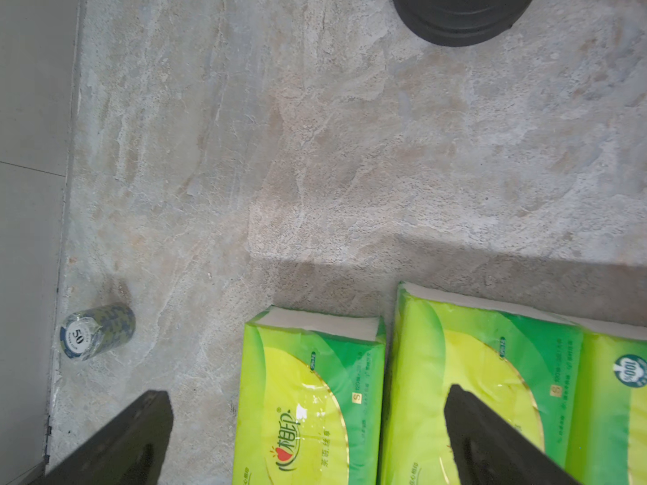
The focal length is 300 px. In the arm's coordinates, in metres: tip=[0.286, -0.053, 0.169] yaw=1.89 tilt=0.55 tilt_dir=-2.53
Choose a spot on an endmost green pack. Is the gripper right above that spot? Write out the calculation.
Endmost green pack: at (314, 357)
Where the gripper would land: (343, 307)
Error right in the image ≈ -0.014 m
Error up in the image ≈ -0.017 m
Image right, in the arm's axes = (cos(yaw), sin(yaw)) = (cos(1.89), sin(1.89)) = (-0.314, 0.949)
Image up, in the arm's axes = (-sin(yaw), cos(yaw)) = (-0.949, -0.314)
Move = error right × image right + error up × image up = -0.014 × (-0.314, 0.949) + (-0.017) × (-0.949, -0.314) = (0.021, -0.008) m
Target = tip + move = (0.286, -0.053) + (0.021, -0.008) = (0.307, -0.061) m
Length of the move = √(0.021² + (-0.008)²) = 0.022 m
Lined up (within 0.02 m)? 0.022 ≥ 0.02, so no
